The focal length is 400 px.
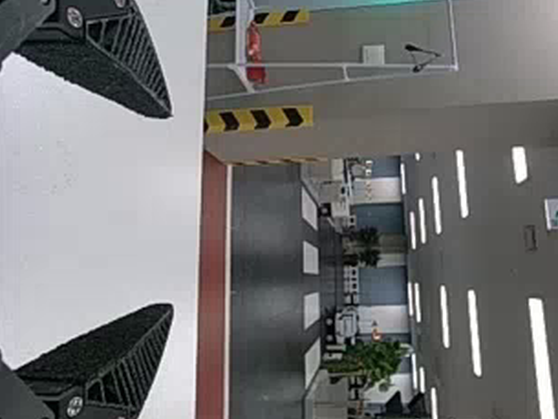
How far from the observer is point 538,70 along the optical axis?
200.0 centimetres

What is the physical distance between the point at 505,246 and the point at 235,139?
356.6 cm

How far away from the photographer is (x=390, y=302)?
10.936m

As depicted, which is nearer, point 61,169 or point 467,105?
point 61,169

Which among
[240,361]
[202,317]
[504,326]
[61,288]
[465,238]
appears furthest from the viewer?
[465,238]

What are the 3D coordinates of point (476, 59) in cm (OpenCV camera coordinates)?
(110.0, -83.8, 208.8)

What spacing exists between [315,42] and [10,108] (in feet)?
7.328

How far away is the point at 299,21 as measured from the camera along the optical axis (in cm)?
238.2

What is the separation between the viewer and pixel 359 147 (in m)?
2.730

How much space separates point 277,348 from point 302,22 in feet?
11.942

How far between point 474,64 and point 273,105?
3.787 ft

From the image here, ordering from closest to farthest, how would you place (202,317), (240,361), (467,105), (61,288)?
(61,288)
(467,105)
(202,317)
(240,361)

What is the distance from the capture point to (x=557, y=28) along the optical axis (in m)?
2.017

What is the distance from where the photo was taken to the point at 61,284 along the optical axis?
1.245 ft

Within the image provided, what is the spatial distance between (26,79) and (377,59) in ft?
7.084

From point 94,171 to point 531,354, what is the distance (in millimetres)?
4573

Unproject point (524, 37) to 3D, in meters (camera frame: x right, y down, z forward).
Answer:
(1.362, -0.960, 2.049)

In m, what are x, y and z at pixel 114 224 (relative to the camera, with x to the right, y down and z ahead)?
(-0.178, 0.016, 0.457)

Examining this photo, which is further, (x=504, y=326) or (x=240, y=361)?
(x=504, y=326)

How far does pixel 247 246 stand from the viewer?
381.6cm

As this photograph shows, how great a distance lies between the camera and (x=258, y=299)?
410.2 cm

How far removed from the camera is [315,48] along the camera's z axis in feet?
7.632

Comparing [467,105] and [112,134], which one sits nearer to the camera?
[112,134]
